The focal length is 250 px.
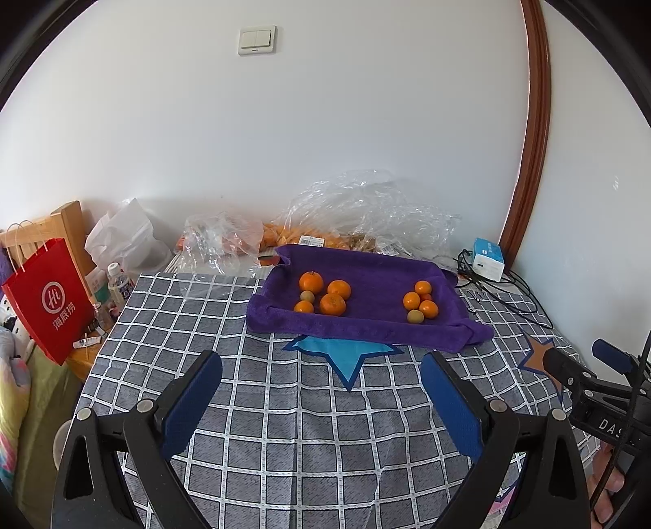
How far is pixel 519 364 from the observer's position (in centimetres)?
32.0

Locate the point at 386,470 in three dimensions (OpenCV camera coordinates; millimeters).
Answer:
(70, 202, 207)

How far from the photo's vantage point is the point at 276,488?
0.612 ft

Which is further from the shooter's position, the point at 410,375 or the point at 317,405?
the point at 410,375

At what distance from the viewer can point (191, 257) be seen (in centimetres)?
44.3

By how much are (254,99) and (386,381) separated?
0.639 metres

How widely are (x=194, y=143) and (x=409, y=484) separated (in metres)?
0.777

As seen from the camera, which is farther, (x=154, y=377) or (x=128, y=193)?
(x=128, y=193)

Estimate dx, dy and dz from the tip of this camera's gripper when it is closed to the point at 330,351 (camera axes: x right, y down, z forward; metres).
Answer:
(0.014, 0.064, 0.220)

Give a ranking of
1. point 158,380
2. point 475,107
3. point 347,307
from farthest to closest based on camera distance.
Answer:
point 475,107, point 347,307, point 158,380

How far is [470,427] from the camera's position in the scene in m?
0.062

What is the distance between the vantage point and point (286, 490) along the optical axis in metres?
0.185

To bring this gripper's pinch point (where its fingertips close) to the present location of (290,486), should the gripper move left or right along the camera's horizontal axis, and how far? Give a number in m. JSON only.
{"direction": "left", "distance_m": 0.031}

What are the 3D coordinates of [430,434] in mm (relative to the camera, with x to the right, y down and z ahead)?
(131, 183, 241)

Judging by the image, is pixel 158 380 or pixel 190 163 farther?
pixel 190 163

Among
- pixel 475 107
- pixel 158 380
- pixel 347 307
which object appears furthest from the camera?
pixel 475 107

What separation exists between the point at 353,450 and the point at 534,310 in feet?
1.854

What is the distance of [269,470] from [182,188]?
66.2cm

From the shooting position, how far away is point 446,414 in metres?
0.080

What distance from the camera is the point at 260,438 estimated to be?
230 millimetres

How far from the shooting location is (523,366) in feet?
1.037

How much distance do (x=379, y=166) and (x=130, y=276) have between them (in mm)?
683

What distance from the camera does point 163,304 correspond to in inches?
15.00

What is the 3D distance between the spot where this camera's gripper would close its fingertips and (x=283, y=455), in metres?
0.176

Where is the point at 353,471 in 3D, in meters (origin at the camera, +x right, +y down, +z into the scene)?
(0.034, 0.199, 0.208)

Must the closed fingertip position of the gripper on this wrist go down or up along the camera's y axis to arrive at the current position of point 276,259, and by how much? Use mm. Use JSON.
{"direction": "up", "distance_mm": 85}

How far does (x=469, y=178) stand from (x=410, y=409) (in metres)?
0.622
